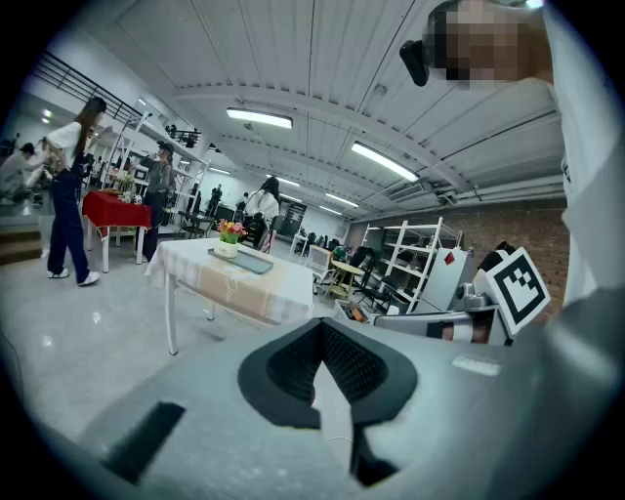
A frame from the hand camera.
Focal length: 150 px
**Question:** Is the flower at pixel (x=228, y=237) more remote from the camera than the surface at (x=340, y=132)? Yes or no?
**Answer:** No.

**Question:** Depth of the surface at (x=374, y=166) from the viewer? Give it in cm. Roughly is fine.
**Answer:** 285 centimeters or so.

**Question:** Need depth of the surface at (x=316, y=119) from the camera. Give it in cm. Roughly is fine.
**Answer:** The camera is 199 centimeters from the surface at (x=316, y=119).

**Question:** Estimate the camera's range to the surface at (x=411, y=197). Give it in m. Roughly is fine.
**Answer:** Depth: 2.90 meters.

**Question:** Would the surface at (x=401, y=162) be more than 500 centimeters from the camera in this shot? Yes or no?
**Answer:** No.

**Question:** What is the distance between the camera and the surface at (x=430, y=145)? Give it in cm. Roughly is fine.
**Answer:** It's roughly 159 centimeters from the lens.

